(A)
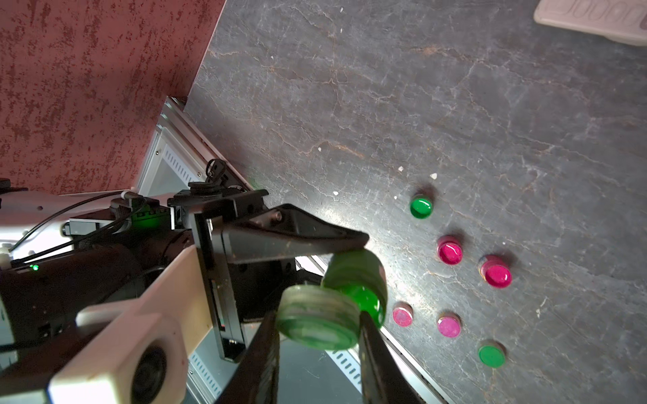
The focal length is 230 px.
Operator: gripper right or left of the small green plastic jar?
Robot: left
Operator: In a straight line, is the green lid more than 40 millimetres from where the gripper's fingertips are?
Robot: No.
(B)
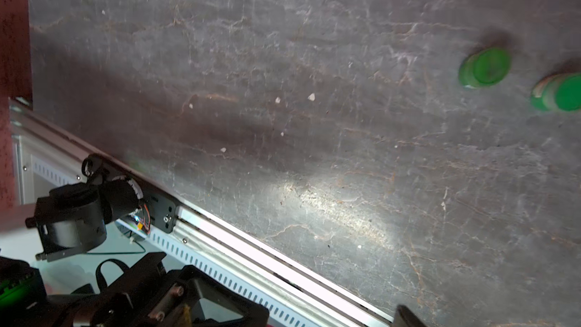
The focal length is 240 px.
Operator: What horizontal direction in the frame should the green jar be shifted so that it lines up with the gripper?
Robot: left
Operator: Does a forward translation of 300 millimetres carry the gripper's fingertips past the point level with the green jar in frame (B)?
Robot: Yes.
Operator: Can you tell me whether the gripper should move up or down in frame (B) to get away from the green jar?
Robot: down
